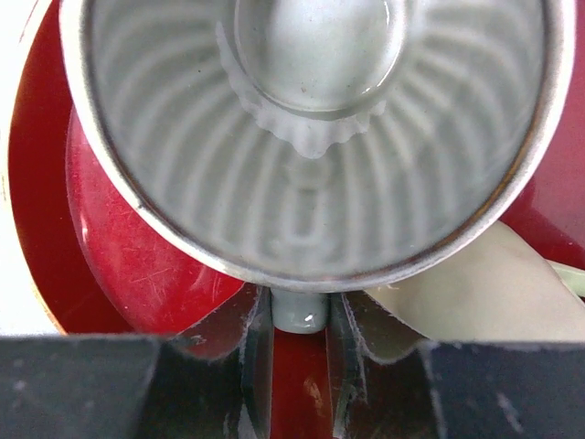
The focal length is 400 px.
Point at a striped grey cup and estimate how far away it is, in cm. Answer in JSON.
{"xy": [320, 132], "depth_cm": 13.5}
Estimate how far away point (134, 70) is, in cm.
9.0
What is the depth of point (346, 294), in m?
0.103
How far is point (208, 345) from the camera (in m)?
0.071
